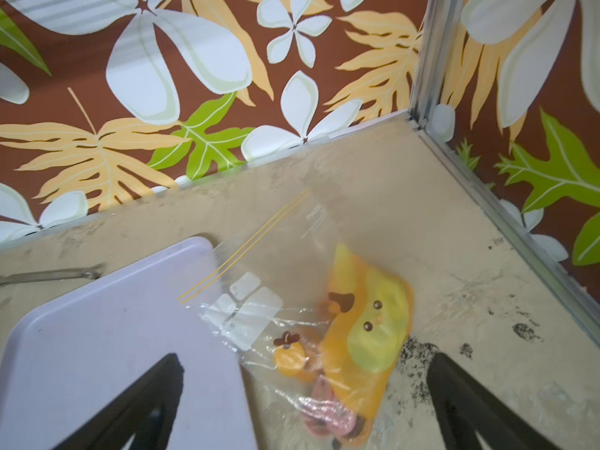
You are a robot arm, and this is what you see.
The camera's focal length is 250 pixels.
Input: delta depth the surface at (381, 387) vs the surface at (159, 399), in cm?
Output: 12.4 centimetres
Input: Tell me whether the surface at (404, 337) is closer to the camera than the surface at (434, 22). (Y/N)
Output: Y
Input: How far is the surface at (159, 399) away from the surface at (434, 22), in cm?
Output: 49.7 centimetres
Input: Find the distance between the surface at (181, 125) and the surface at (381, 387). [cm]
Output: 41.6 centimetres
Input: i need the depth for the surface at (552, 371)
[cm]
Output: 22.2 centimetres
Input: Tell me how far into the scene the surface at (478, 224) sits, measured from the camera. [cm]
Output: 30.9 centimetres
